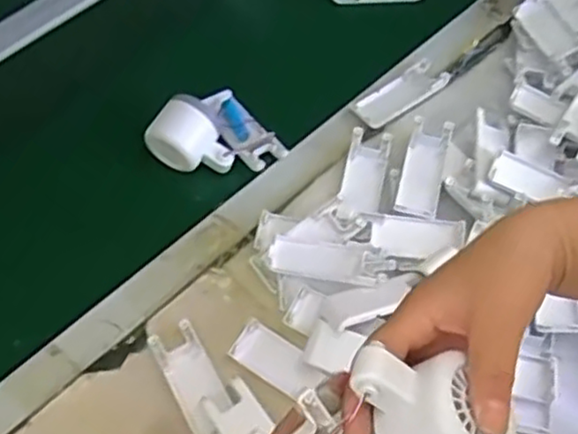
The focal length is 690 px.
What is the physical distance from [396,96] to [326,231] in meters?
0.180

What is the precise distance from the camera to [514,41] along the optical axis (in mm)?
730

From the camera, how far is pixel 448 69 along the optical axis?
746 mm

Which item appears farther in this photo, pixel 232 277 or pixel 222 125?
pixel 222 125

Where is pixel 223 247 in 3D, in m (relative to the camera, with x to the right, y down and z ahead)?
(-0.060, 0.028, 0.647)

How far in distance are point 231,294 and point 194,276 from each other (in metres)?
0.040

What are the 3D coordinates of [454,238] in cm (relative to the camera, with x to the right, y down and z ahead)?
(14.9, 1.9, 61.9)

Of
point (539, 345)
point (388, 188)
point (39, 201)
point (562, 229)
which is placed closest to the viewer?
point (562, 229)

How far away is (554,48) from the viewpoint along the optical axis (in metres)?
0.700

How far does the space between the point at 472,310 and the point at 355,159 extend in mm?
354

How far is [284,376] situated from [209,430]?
7.5 centimetres

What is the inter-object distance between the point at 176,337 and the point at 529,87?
1.376 ft

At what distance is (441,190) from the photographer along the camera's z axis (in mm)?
641

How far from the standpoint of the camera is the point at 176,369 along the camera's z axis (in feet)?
1.935

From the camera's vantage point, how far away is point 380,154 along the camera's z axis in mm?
676

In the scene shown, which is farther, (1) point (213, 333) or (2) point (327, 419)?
(1) point (213, 333)

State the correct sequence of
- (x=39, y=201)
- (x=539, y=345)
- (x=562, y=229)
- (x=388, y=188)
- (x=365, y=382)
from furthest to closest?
(x=39, y=201), (x=388, y=188), (x=539, y=345), (x=562, y=229), (x=365, y=382)

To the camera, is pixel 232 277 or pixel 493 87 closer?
pixel 232 277

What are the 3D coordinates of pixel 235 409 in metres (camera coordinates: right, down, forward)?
(-0.044, 0.156, 0.564)

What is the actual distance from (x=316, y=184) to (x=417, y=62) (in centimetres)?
18.8

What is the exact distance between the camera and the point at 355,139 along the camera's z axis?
0.678 m

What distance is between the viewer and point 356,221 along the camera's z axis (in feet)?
2.052

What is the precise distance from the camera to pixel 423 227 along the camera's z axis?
627mm
